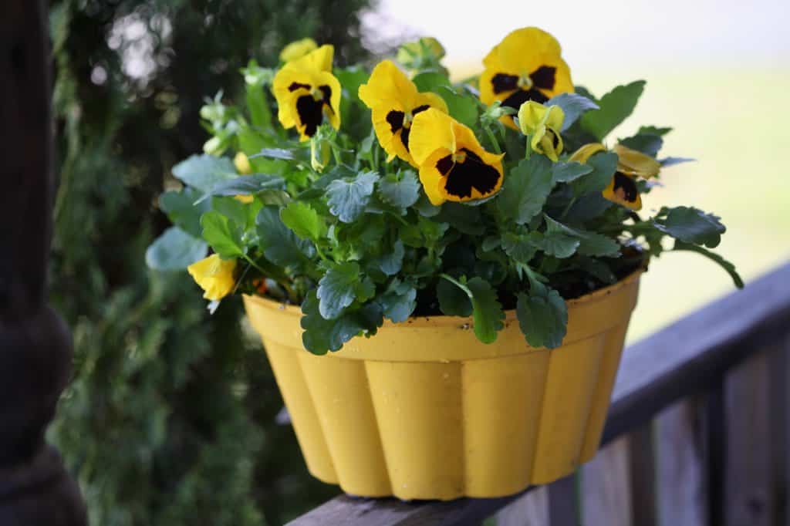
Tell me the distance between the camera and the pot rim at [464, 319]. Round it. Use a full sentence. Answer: From the viewpoint of this photo, the pot rim at [464, 319] is 77cm away.
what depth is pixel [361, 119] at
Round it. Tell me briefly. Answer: The depth of pixel [361, 119] is 85cm.
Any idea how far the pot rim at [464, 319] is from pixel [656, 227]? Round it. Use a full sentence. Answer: The actual distance between the pot rim at [464, 319] and pixel [656, 227] is close to 13cm.
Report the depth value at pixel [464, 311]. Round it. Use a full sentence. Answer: The distance between the camera and pixel [464, 311] comes out to 75cm.
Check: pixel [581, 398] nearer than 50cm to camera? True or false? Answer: False
